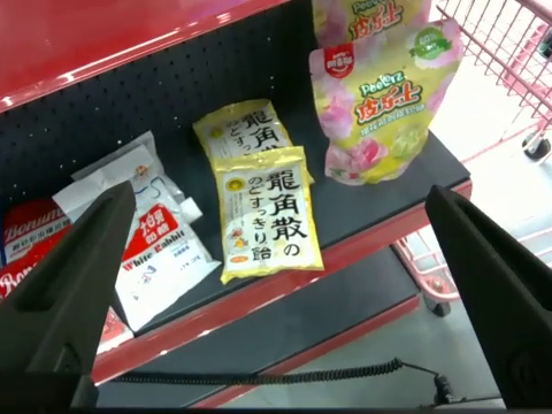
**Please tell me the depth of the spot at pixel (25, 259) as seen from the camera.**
0.472 meters

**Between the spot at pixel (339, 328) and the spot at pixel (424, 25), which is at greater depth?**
the spot at pixel (339, 328)

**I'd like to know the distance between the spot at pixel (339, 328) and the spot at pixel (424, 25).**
0.631 meters

